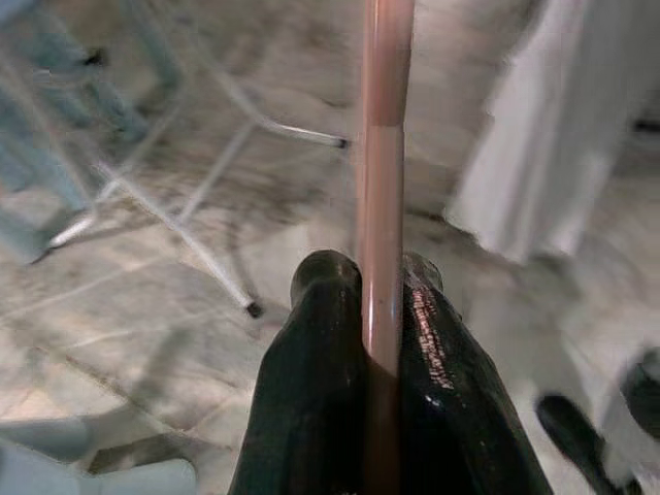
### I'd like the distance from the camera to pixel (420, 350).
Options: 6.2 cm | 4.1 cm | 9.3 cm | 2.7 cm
6.2 cm

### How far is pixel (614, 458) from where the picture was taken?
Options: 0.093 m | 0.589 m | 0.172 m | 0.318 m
0.589 m

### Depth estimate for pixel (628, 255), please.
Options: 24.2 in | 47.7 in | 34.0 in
34.0 in

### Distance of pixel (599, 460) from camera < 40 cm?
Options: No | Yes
No

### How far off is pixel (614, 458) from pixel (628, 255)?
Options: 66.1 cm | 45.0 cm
45.0 cm

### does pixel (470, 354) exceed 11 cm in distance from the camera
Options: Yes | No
No

